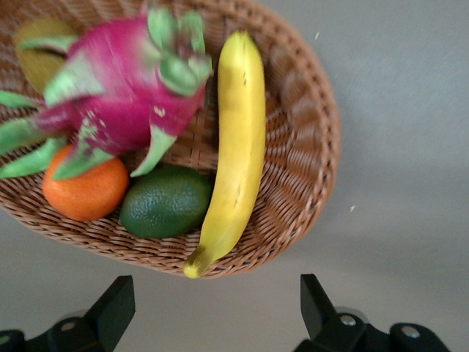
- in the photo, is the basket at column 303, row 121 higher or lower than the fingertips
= higher
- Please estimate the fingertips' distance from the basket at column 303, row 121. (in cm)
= 15
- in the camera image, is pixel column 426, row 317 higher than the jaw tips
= no
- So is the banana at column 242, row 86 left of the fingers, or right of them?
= right
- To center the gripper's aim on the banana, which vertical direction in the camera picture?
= up
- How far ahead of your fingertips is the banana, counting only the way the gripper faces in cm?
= 7
